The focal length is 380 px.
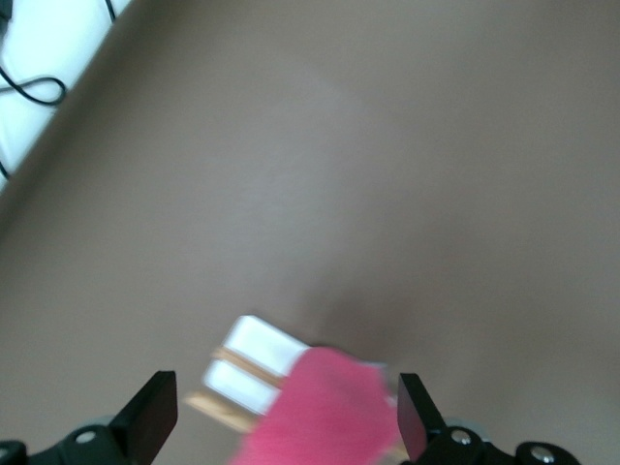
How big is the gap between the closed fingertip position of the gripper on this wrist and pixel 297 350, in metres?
0.337

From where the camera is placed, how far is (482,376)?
1.652 ft

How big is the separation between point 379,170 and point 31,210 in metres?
0.461

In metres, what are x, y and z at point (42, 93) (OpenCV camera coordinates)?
(-0.355, -0.188, 0.487)

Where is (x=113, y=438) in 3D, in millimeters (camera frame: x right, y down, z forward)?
(-56, 57, 104)

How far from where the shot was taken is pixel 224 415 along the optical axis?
14.39 inches

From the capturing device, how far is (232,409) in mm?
368

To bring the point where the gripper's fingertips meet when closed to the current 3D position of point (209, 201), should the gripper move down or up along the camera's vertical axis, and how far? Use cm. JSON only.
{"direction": "up", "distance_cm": 10.9}

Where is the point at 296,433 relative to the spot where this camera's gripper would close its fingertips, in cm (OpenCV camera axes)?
(-0.5, 12.8, 19.8)

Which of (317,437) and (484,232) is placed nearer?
(317,437)

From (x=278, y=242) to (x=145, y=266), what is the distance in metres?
0.177

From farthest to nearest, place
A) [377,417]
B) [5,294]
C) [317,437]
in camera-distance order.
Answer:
[5,294] → [377,417] → [317,437]

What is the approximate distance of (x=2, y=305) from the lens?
1.591 feet

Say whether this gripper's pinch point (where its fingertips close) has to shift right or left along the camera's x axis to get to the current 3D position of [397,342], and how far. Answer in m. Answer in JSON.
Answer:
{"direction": "right", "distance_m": 0.123}

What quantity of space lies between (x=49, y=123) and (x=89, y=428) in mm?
517

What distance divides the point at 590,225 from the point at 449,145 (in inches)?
8.81

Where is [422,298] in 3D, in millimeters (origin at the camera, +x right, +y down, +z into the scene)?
(147, 83, 502)

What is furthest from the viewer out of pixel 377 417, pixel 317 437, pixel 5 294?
pixel 5 294

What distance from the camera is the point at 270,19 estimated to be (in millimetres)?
499

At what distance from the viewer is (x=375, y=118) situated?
1.649 ft

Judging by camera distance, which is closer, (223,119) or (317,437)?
(317,437)

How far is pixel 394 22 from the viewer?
1.655 feet

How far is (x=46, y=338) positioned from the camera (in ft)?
1.596

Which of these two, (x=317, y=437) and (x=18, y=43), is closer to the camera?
(x=317, y=437)

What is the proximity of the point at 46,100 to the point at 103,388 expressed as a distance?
1.266ft

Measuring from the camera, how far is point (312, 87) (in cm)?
50.0

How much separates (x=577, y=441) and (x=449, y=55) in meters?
0.552
